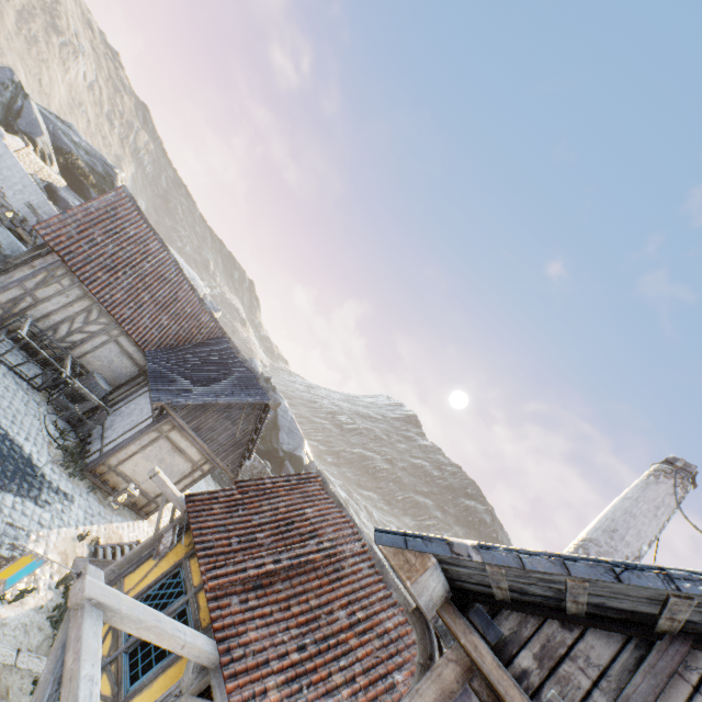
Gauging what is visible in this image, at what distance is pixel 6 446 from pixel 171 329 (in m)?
7.61

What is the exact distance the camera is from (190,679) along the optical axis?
541 cm

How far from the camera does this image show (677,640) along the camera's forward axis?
2105 mm

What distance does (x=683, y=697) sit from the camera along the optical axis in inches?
77.3

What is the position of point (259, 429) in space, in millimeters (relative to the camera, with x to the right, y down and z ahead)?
(-3478, 2978, 13328)

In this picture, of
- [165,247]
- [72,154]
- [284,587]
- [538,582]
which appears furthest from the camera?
[72,154]

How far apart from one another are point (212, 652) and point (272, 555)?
83.2 inches

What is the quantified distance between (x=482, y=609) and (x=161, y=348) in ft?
50.7

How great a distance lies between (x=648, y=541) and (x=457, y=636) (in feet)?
22.4

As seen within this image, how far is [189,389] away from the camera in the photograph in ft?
39.9

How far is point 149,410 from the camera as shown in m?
12.3

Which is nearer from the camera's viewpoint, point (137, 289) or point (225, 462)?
point (225, 462)

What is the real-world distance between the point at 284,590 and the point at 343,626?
4.38 ft

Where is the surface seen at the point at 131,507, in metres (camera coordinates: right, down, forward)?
(-7.55, 5.37, 12.05)

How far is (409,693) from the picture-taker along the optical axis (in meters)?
2.55

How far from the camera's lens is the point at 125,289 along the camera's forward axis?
13.8m

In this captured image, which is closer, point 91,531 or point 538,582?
point 538,582

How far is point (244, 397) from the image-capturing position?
12.5 m

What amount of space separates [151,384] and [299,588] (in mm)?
8212

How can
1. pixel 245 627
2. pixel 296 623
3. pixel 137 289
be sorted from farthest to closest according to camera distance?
pixel 137 289, pixel 296 623, pixel 245 627

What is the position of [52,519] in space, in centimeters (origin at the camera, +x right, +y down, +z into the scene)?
(-734, 413, 862)

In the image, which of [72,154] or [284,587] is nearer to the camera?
[284,587]

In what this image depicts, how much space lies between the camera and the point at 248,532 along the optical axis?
8047mm
